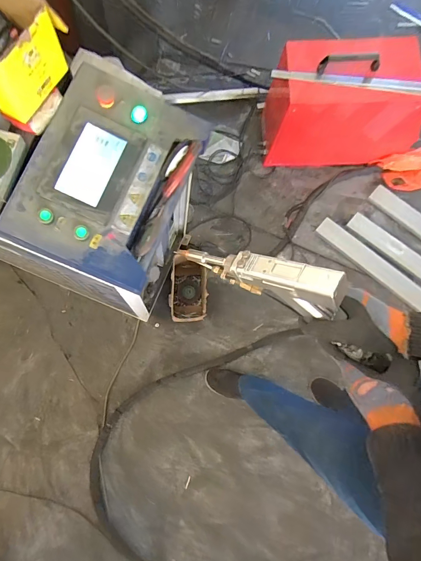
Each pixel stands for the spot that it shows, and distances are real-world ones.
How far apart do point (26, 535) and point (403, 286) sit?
67.06 inches

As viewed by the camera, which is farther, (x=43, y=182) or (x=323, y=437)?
(x=323, y=437)

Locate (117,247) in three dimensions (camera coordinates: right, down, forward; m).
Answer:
(-0.190, -0.062, 0.613)

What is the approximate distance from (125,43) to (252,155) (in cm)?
72.9

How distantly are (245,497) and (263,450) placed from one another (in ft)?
0.60

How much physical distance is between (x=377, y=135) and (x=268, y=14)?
0.68 metres

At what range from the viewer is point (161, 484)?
109.1cm

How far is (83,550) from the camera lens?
99.2 cm

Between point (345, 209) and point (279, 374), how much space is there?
737 mm

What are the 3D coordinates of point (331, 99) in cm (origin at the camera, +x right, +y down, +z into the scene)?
(37.6, -58.1, 118.3)

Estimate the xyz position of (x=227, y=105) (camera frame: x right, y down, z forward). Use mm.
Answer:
(51, -748, 1493)

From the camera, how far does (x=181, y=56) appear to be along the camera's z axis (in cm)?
151.2

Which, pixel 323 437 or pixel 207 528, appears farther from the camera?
pixel 207 528

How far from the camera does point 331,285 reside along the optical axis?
36.9 cm

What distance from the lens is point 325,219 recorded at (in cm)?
141.5

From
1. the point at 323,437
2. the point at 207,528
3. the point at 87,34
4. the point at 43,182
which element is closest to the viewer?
the point at 43,182

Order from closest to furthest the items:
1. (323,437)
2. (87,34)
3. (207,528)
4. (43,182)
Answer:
1. (43,182)
2. (323,437)
3. (207,528)
4. (87,34)

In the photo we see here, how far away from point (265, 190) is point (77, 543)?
1.55m

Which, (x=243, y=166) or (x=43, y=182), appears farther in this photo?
(x=243, y=166)

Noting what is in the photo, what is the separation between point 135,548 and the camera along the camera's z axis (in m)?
1.00

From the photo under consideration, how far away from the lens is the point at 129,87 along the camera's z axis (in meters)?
0.67

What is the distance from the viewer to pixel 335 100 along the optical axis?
1.18 m

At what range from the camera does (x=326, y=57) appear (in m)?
1.17
